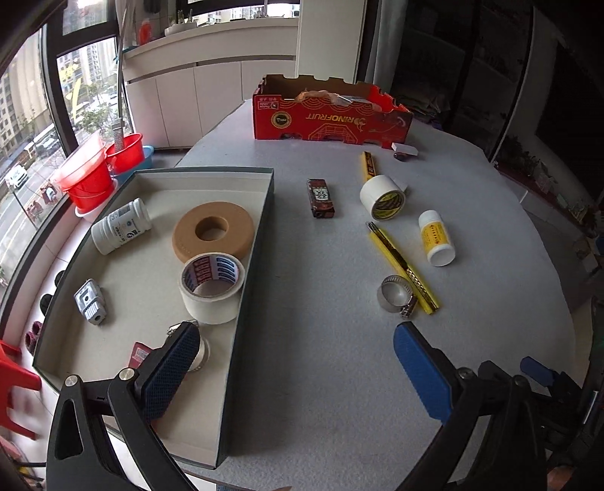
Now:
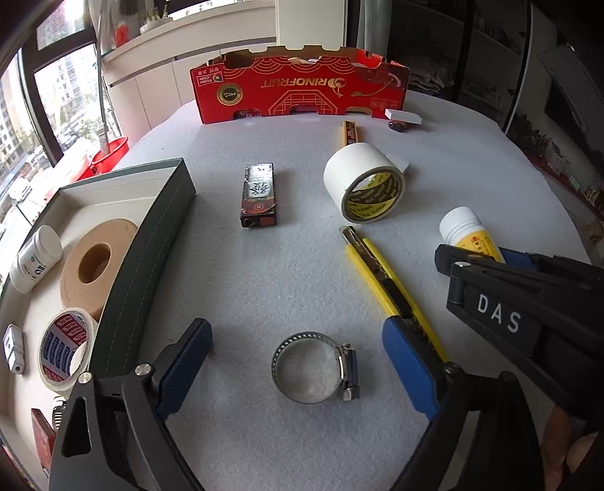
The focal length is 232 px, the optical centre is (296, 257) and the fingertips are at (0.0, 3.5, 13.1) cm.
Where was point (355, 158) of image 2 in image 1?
[380, 184]
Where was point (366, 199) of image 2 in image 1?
[382, 207]
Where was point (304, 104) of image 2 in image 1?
[334, 134]
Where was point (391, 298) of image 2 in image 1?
[396, 258]
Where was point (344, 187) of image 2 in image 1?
[374, 200]
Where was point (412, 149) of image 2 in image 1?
[409, 175]
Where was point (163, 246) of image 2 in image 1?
[265, 223]
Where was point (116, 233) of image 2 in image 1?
[226, 210]
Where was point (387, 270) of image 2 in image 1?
[392, 245]
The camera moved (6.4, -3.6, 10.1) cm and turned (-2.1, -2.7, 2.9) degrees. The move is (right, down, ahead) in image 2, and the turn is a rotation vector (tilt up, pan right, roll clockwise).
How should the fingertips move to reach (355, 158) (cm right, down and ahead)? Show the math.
Match in image 1: (380, 184)
Lens distortion: too large to triangulate
Depth by eye ≈ 12.5 cm
Right of the camera ≈ 3.5 cm
Down from the camera ≈ -5.9 cm
Offset = (right, down, depth) − fingertips = (3.5, -5.9, 12.5) − (0.0, 3.5, 13.1) = (3.5, -9.4, -0.6) cm
Between the fingers? no
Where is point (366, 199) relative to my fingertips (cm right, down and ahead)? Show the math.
Match in image 1: (382, 207)
Lens distortion: too large to triangulate
Depth by eye ≈ 16.1 cm
Right of the camera ≈ 5.2 cm
Down from the camera ≈ -4.3 cm
Offset = (right, down, depth) − fingertips = (5.2, -4.3, 16.1) − (0.0, 3.5, 13.1) = (5.2, -7.8, 3.0) cm
Between the fingers? no
